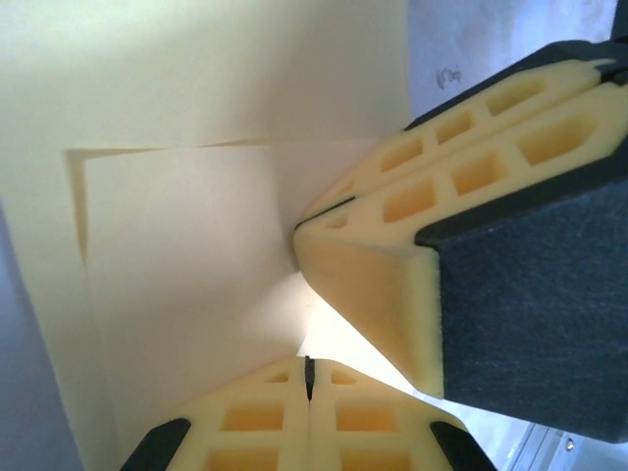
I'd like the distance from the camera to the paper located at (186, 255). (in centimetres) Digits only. 7.4
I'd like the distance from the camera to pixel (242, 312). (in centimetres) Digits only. 8.5
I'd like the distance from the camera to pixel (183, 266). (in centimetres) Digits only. 7.4
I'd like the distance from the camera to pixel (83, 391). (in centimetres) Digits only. 6.5
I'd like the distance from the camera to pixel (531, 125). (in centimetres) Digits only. 6.2
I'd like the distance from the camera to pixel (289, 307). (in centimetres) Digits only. 9.3
